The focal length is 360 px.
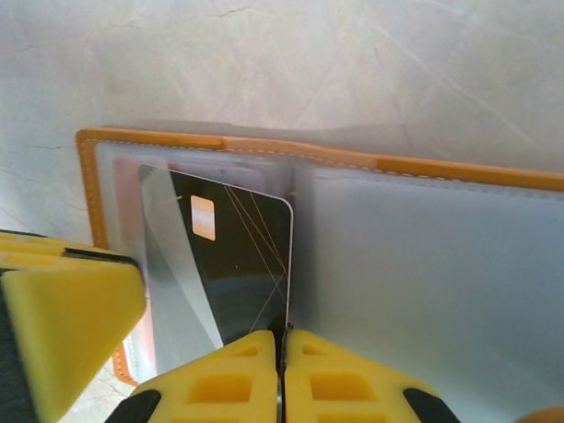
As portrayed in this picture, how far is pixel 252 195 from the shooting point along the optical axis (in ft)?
0.28

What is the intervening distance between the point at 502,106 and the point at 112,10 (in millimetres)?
105

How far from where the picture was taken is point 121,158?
109 mm

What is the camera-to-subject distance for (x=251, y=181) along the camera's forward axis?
0.290 ft

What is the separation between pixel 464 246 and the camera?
0.08 m

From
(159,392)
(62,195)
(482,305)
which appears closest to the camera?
(159,392)

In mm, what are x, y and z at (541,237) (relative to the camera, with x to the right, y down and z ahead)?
(53, 5, 75)

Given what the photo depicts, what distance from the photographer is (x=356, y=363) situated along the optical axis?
0.07 meters

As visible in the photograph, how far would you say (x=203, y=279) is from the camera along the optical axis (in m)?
0.10

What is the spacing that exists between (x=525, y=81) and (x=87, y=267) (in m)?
0.10

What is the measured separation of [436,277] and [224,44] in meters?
0.08

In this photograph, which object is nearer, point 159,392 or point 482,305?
point 159,392

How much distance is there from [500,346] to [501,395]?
0.01 m

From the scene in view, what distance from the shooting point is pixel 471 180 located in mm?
77

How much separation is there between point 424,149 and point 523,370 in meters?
0.06

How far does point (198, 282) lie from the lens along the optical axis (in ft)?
0.33

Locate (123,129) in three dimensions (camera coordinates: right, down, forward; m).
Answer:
(-0.051, -0.026, 0.115)

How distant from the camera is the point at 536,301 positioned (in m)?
0.08

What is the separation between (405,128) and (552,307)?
1.93 inches

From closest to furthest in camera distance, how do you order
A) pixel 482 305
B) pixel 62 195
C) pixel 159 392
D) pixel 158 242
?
1. pixel 159 392
2. pixel 482 305
3. pixel 158 242
4. pixel 62 195

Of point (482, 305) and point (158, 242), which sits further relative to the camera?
point (158, 242)

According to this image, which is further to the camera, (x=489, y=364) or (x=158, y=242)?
(x=158, y=242)

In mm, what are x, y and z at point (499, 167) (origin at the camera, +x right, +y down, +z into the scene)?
(45, -9, 75)
